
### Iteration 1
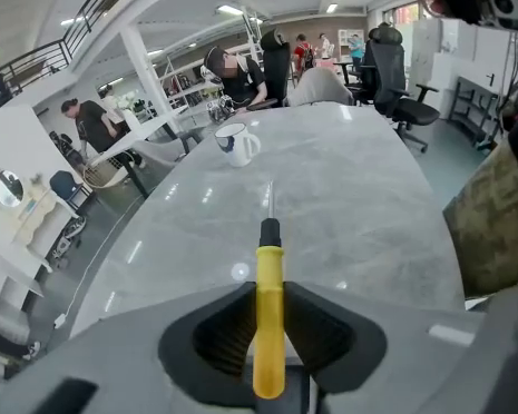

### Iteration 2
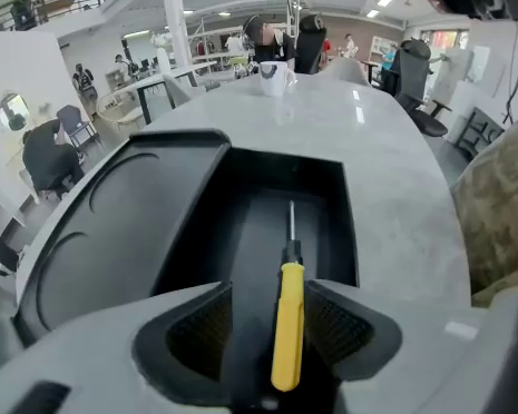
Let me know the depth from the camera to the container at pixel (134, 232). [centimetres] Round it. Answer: 11 centimetres
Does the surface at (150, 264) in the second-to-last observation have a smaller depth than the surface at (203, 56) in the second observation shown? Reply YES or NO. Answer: YES
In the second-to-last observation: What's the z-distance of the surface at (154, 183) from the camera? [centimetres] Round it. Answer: 215 centimetres
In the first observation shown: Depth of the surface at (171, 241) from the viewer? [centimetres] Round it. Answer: 32 centimetres
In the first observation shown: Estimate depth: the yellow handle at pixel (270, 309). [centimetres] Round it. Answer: 10 centimetres
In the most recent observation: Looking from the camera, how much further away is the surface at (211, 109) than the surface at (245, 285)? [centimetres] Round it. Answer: 26 centimetres
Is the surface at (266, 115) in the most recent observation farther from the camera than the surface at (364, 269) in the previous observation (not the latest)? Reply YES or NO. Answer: YES
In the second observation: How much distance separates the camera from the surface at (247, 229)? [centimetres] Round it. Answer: 18 centimetres
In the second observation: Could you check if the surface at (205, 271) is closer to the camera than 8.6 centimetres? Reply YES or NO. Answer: NO
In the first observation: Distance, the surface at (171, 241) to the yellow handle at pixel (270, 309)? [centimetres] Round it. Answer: 28 centimetres
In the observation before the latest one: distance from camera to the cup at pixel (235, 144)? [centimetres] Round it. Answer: 37 centimetres
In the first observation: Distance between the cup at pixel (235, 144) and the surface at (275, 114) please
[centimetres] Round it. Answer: 38 centimetres
